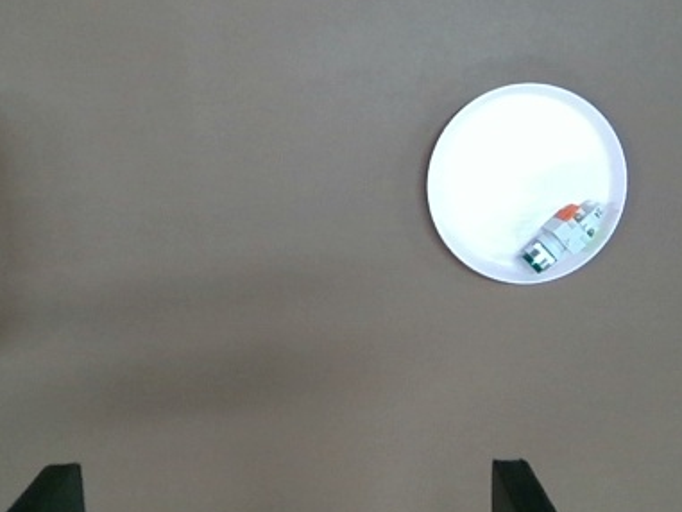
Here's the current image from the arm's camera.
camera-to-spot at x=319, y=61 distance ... 63.4 cm
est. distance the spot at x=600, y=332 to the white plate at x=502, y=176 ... 18.3 cm
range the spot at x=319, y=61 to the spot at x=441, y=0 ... 12.5 cm
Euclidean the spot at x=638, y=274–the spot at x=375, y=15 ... 35.3 cm
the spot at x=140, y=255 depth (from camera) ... 66.1 cm
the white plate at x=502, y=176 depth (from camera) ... 64.9 cm
